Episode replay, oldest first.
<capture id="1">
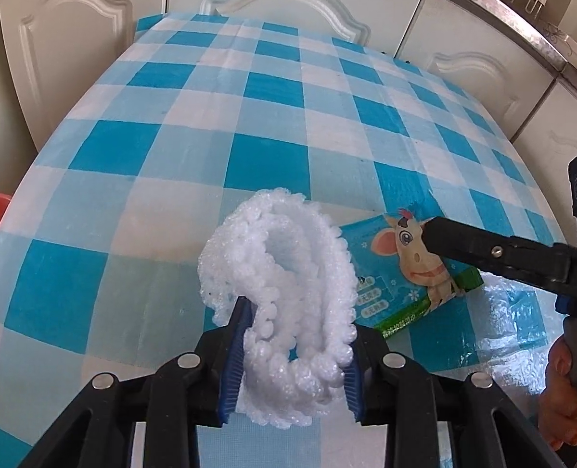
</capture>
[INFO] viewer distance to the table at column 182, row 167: 17.9 centimetres
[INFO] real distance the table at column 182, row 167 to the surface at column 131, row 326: 10.5 centimetres
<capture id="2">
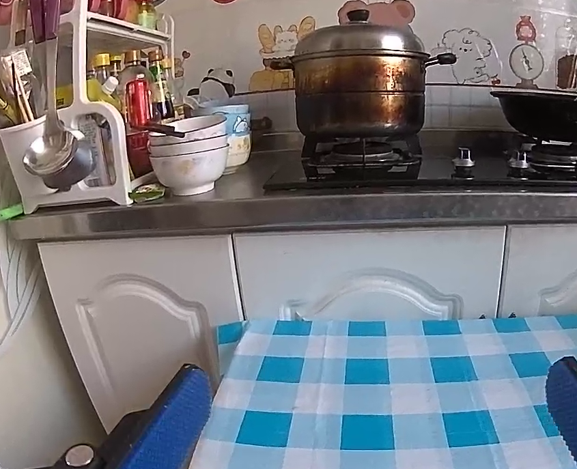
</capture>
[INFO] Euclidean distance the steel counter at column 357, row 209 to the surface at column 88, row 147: 43.4 centimetres
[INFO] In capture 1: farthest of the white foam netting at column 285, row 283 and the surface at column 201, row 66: The surface at column 201, row 66
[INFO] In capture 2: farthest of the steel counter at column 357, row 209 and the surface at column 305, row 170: The surface at column 305, row 170
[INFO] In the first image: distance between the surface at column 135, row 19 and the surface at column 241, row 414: 55.9 centimetres
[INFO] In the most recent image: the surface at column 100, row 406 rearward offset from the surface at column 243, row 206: 22.0 centimetres
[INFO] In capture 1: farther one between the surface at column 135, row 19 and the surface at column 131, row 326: The surface at column 135, row 19
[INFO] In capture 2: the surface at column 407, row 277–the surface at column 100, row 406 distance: 70.3 centimetres
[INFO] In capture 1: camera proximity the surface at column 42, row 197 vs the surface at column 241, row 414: The surface at column 241, row 414
